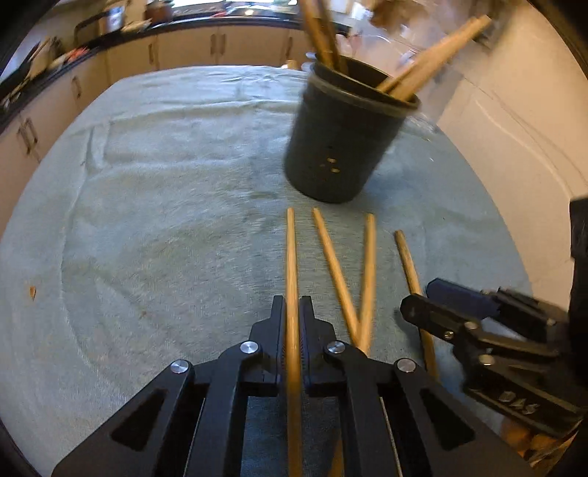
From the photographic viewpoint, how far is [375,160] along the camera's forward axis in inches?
6.05

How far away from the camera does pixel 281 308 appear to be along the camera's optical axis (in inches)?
4.21

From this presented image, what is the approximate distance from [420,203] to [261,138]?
18.2cm

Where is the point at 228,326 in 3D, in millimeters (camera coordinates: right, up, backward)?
(-36, -47, -120)

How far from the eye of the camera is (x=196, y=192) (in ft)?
0.531

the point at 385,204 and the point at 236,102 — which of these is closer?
the point at 385,204

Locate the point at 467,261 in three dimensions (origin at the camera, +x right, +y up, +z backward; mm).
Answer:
(187, -18, -188)

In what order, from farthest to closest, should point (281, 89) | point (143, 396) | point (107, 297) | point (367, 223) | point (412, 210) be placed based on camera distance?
point (281, 89), point (412, 210), point (367, 223), point (107, 297), point (143, 396)

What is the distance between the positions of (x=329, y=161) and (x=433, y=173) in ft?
0.679

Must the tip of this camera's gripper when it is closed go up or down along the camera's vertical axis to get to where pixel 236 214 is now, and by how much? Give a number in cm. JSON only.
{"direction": "up", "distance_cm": 5.6}

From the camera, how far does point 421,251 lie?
0.179 meters

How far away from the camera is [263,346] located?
0.082m

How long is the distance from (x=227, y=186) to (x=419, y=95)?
0.402 m

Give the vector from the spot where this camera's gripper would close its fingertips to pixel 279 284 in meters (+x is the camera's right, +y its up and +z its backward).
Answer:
(-0.008, 0.010, -0.009)

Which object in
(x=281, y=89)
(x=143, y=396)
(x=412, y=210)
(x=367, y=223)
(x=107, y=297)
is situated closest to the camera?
(x=143, y=396)

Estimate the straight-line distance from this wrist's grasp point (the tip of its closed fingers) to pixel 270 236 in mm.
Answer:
50

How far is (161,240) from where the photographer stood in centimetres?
13.6

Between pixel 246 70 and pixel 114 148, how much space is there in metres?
0.286

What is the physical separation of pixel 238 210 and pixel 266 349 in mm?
108

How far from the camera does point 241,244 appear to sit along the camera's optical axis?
147 millimetres

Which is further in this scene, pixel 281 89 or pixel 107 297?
pixel 281 89

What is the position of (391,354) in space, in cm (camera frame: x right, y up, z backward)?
(6.6, -7.3, -12.8)

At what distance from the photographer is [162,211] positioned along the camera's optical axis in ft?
0.482

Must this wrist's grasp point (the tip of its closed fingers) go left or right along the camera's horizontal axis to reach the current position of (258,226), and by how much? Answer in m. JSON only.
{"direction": "left", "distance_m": 0.024}

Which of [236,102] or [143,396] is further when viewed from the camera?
[236,102]

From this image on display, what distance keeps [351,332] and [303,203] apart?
103 millimetres

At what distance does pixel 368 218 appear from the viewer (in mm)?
182
